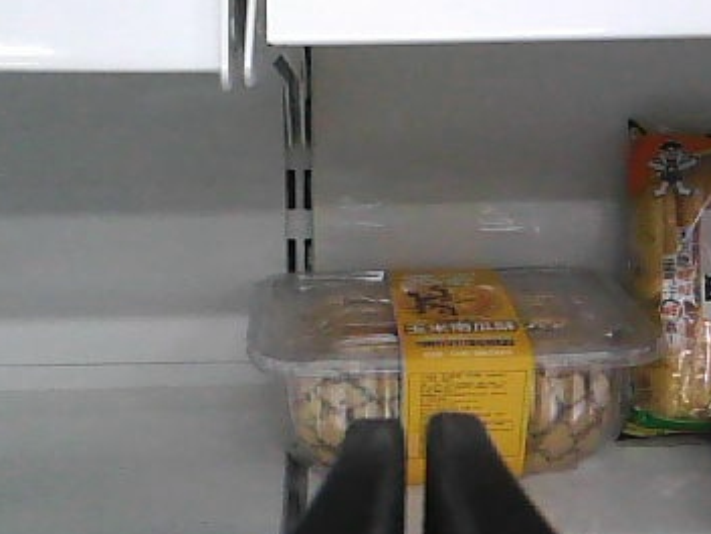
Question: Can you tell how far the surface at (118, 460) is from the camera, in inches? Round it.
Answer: About 25 inches from the camera.

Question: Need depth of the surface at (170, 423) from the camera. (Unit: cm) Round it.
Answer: Roughly 67 centimetres from the viewpoint.

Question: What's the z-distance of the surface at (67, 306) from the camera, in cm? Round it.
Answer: Roughly 71 centimetres.

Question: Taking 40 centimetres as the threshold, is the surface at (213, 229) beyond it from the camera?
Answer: Yes

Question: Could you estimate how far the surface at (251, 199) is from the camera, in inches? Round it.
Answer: Maybe 27 inches.

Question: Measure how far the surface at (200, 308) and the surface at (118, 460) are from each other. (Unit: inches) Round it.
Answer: I get 5 inches.

